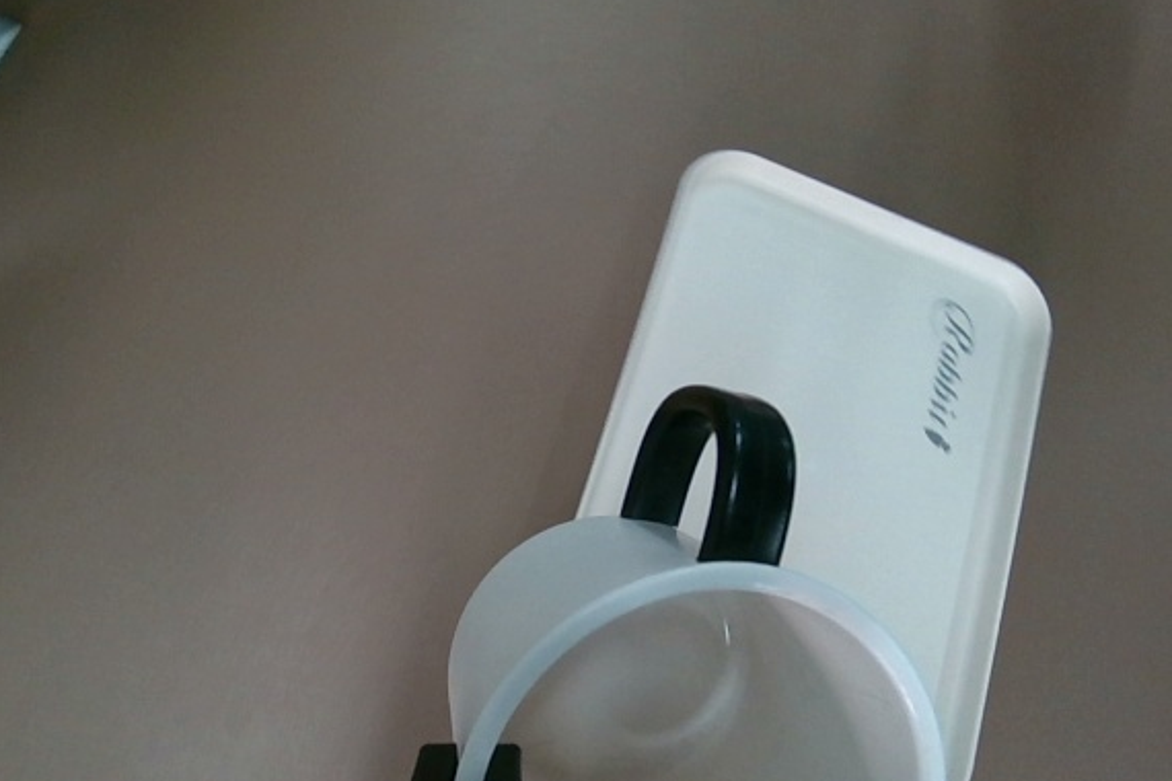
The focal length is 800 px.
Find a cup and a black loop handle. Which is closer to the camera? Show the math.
Cup: at (704, 703), depth ≈ 22.6 cm
Black loop handle: at (753, 440), depth ≈ 15.3 cm
Depths: 15.3 < 22.6
Closer: black loop handle
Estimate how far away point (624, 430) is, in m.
0.39
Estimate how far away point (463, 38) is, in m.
0.43
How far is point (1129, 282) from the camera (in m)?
0.46
